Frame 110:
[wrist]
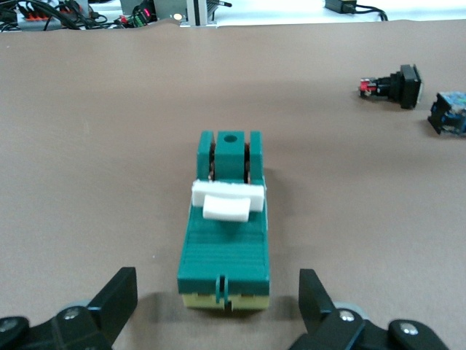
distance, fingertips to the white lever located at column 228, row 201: 51 millimetres
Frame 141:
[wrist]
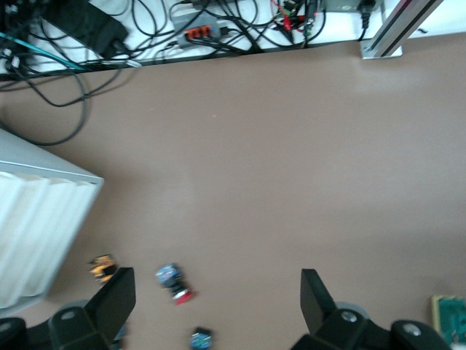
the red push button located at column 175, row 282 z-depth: 554 millimetres
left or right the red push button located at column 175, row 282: left
